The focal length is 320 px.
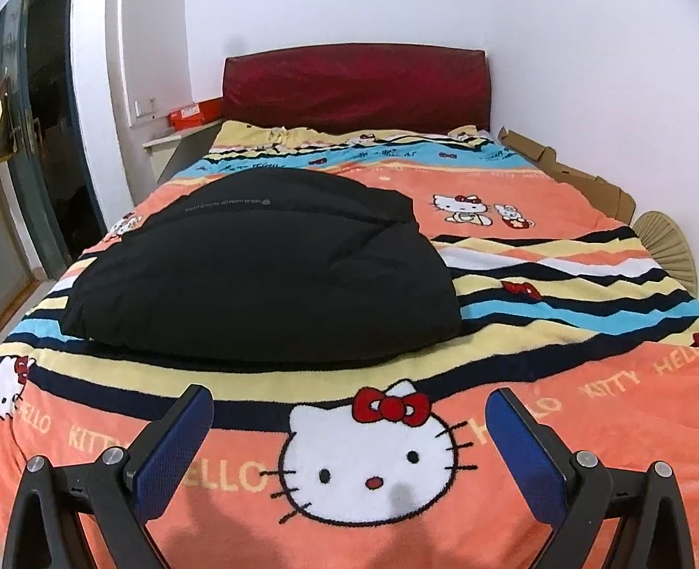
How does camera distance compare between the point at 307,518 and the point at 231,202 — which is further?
the point at 231,202

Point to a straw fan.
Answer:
[665, 248]

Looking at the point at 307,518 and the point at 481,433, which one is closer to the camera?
the point at 307,518

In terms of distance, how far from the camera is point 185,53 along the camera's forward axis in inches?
54.23

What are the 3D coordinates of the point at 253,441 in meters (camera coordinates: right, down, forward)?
(-0.084, 0.136, 0.246)

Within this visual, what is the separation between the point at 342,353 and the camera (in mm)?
319

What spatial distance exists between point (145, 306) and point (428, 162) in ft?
3.474

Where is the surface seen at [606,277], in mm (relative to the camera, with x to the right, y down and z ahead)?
(455, -17, 433)

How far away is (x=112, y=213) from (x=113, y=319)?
1370 mm

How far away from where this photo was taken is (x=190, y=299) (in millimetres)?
306

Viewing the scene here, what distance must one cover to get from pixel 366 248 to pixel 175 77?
6.038 ft

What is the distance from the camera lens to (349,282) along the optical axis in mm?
316

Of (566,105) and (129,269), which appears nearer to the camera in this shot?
(129,269)

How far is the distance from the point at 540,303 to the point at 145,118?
1739 mm

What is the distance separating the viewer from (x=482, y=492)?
0.187 metres

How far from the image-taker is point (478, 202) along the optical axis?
78.7cm

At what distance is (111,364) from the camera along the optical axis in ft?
1.043

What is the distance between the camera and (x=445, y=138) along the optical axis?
52.47 inches
